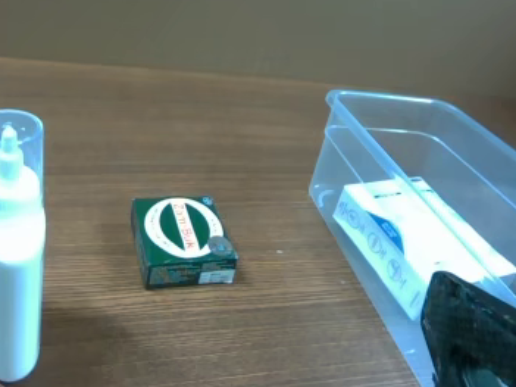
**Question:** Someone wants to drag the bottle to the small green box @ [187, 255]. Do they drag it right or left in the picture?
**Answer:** Right.

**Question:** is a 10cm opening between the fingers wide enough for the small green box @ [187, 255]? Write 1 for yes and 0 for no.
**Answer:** 1

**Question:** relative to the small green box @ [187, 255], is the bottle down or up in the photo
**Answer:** Up.

